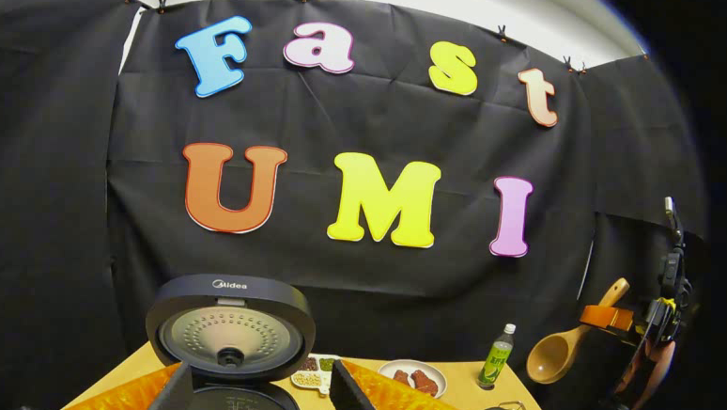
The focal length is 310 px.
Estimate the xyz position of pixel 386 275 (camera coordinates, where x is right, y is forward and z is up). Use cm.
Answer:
(7.4, 85.8, -23.0)

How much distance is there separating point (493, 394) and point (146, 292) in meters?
1.076

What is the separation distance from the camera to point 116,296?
674mm

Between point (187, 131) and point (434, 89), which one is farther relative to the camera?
point (434, 89)

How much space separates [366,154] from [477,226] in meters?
0.415

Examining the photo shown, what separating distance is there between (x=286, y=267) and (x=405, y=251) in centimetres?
34.9

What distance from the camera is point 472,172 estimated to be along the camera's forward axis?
2.951 feet

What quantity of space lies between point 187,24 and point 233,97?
41.4 cm

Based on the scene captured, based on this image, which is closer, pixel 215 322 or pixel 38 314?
pixel 215 322

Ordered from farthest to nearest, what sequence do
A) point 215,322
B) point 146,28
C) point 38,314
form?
point 146,28, point 38,314, point 215,322

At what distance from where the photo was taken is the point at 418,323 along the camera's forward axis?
0.863 m

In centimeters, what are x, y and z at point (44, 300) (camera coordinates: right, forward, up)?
(-80.3, 39.9, -26.2)

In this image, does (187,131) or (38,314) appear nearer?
(38,314)

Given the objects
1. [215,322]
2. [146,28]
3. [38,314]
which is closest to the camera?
[215,322]

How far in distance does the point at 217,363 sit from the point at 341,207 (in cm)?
58.2

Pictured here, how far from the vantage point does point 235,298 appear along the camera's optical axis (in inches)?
10.32

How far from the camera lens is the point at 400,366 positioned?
0.672m

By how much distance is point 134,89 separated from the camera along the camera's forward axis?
69.9 centimetres

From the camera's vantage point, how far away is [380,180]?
0.860 m

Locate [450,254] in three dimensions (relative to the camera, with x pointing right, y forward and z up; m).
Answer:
(0.272, 0.884, -0.159)

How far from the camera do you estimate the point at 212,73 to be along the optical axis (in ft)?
2.526

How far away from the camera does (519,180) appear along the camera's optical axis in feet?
2.956

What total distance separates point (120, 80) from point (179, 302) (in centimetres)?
94.9
